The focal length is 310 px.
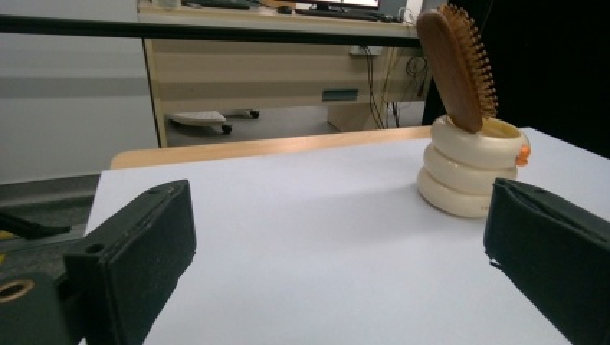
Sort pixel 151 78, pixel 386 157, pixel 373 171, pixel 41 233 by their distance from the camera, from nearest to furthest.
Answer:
pixel 373 171 → pixel 386 157 → pixel 41 233 → pixel 151 78

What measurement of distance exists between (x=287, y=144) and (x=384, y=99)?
1.391 metres

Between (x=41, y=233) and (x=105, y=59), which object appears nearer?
(x=41, y=233)

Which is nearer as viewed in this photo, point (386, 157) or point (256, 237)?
point (256, 237)

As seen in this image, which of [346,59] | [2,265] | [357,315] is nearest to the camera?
[357,315]

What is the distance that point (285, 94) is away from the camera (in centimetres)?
156.4

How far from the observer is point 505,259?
0.274 feet

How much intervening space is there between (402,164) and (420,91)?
1549mm

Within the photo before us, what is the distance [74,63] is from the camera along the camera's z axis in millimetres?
1139

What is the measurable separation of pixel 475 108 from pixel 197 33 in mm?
945

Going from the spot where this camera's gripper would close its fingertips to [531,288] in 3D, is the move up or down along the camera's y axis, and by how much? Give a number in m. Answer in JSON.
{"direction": "down", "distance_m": 0.021}

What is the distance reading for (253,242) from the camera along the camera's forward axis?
0.297 meters

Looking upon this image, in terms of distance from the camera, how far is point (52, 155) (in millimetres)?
1259

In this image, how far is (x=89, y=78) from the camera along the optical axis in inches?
46.41

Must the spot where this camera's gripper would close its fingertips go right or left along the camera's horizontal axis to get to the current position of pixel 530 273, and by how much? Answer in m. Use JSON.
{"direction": "right", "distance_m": 0.046}

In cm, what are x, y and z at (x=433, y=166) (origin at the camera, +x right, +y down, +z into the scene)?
(14.7, -0.8, 35.8)

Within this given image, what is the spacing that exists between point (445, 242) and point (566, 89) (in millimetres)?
1386

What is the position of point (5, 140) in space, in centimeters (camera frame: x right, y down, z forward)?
(-113.8, -12.3, 117.5)

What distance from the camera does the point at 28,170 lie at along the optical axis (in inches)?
49.37

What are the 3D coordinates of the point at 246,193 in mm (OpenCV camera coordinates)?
(-69, 24, 368)

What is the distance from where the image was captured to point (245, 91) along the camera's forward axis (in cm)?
148.0

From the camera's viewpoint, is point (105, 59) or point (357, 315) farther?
point (105, 59)

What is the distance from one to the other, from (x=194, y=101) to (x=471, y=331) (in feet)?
4.640

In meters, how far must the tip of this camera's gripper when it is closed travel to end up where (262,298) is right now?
0.163

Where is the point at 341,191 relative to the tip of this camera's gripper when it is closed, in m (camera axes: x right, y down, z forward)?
(0.035, 0.017, 0.276)

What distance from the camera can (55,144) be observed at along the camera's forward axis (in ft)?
4.078

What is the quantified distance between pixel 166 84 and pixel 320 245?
127.8 centimetres
